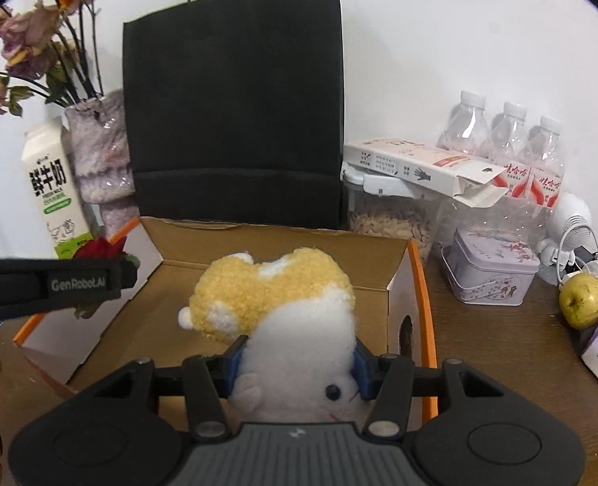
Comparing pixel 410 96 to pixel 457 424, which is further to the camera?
pixel 410 96

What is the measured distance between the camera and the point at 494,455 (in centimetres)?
3.6

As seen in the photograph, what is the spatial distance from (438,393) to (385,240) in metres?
0.210

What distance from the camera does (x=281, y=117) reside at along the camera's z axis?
254 millimetres

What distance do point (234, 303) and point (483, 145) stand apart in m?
0.341

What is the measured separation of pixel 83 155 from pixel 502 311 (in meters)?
0.549

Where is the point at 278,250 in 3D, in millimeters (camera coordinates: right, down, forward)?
(-22, 8, 312)

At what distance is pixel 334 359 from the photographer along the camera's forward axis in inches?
4.04

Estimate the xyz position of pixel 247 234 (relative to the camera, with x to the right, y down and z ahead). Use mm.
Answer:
(-54, -10, 310)

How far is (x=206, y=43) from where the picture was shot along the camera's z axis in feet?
0.752

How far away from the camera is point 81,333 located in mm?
228

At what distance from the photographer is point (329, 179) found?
0.273 meters

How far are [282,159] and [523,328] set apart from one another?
1.043 ft

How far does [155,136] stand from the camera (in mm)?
289

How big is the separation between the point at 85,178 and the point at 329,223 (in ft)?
1.065

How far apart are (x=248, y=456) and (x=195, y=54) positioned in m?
0.314

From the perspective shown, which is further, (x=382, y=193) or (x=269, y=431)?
(x=382, y=193)

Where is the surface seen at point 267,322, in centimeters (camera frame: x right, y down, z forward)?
(-1.4, 3.4, 12.4)

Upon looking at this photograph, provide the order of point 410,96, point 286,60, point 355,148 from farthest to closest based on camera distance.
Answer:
point 410,96, point 355,148, point 286,60

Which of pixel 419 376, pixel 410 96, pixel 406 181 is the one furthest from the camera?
pixel 410 96

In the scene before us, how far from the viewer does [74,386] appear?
0.641 ft

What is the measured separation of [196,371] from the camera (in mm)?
80

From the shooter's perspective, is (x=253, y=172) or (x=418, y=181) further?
(x=253, y=172)
